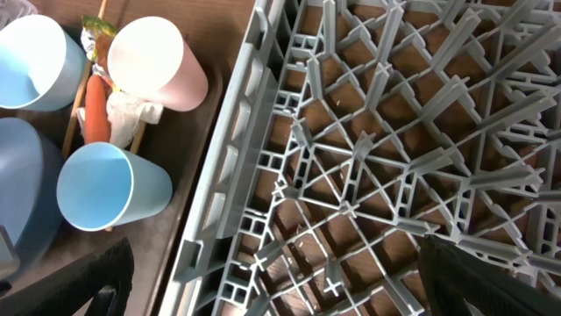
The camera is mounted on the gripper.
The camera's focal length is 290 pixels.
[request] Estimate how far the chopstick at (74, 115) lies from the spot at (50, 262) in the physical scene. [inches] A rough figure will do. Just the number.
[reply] 7
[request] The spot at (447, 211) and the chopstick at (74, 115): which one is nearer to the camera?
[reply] spot at (447, 211)
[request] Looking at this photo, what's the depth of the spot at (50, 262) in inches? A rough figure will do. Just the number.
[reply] 13
